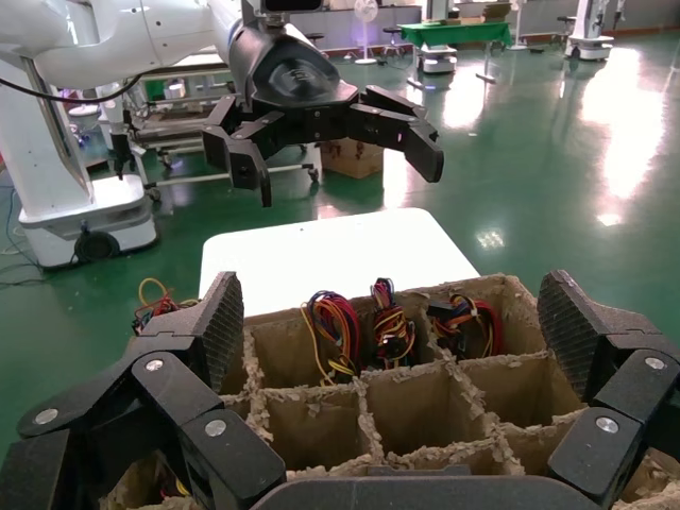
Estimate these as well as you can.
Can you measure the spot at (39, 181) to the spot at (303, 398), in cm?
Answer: 234.4
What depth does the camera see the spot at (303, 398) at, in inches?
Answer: 15.8
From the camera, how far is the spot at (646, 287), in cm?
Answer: 202.2
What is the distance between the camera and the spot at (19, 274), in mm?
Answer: 2409
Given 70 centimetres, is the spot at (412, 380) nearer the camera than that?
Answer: yes
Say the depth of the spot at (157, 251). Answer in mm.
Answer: 2520
